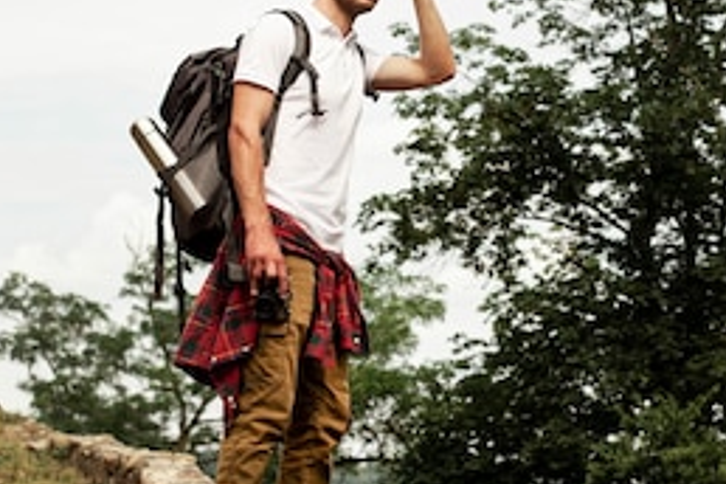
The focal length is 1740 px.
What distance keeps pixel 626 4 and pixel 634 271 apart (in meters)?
3.30

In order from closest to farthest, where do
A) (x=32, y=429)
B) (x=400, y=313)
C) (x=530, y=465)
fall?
(x=32, y=429) → (x=530, y=465) → (x=400, y=313)

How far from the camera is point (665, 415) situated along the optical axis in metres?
17.8

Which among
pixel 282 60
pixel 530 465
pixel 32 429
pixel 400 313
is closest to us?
pixel 282 60

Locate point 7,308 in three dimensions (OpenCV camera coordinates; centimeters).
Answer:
(-785, 146, 3919)

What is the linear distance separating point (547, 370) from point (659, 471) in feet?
8.94

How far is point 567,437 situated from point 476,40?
528 centimetres

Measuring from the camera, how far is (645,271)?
20641 mm

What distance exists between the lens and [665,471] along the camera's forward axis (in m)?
17.5

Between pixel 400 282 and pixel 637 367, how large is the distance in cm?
1107

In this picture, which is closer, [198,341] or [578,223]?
[198,341]

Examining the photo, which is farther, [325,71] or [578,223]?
[578,223]

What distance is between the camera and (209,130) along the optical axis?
516 cm

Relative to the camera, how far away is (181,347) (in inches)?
199

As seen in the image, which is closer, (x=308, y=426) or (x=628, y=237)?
(x=308, y=426)

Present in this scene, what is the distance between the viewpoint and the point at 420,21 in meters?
5.34

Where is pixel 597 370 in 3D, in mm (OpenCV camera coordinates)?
(2581, 1408, 19001)

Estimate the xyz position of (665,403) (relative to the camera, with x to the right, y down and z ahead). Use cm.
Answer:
(315, 169, 1799)

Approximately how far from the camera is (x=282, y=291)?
15.8 ft

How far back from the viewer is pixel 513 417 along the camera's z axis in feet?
66.6

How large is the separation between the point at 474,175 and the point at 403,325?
32.9 ft

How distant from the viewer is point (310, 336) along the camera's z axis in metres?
5.11

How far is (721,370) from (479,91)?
15.6ft
